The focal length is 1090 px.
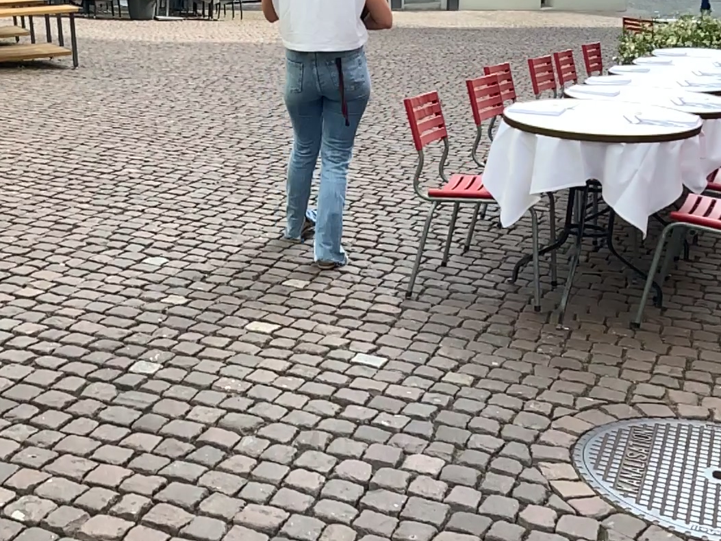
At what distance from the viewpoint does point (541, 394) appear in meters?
3.43

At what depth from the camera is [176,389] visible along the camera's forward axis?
3.24 m

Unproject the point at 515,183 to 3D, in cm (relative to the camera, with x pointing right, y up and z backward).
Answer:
(56, 32, -407)

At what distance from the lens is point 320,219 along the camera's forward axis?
4.72 metres

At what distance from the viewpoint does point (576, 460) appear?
9.80 ft

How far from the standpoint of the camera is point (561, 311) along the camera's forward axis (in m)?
4.26

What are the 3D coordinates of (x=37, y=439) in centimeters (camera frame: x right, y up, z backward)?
(-85, -45, -284)

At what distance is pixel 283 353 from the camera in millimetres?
3599

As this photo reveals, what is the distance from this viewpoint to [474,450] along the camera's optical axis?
9.86 feet

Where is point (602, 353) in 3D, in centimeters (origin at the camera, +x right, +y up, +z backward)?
(82, -28, -383)

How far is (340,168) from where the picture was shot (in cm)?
464

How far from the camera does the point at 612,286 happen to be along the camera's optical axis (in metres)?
4.63
